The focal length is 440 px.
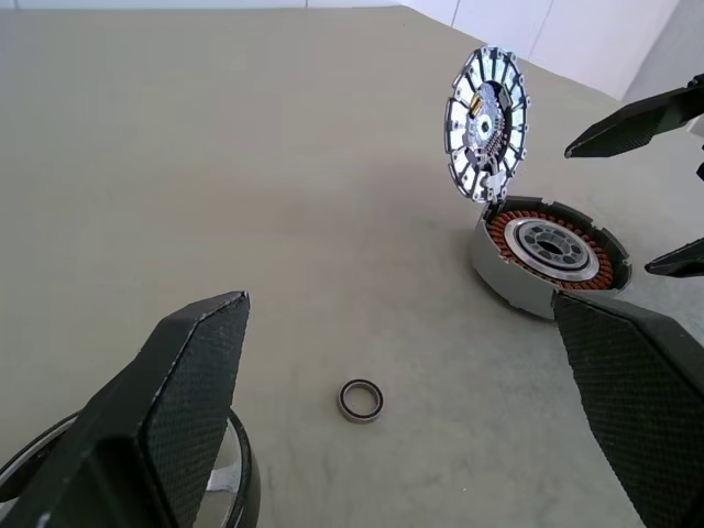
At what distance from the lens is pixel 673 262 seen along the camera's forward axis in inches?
8.54

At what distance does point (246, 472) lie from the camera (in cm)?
14.1

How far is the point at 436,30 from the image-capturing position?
71.0cm

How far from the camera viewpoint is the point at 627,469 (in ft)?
0.244

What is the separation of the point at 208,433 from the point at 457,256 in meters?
0.223

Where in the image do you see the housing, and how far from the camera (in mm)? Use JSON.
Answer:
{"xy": [515, 279], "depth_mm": 235}

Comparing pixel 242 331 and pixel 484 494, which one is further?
pixel 484 494

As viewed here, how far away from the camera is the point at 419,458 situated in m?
0.174

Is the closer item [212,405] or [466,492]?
[212,405]

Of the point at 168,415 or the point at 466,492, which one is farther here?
the point at 466,492

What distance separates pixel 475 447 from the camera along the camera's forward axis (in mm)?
181

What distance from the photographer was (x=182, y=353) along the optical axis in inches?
2.67

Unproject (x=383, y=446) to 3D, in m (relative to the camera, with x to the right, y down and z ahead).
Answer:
(0.015, 0.075, 0.176)

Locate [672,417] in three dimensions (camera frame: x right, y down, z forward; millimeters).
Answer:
(49, 23, 63)

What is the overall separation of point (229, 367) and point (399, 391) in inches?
4.88

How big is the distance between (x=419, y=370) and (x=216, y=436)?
5.55 inches

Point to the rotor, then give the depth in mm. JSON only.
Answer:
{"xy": [244, 496], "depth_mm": 136}

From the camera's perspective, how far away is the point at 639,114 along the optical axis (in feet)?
0.796

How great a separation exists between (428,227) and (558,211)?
0.084 metres
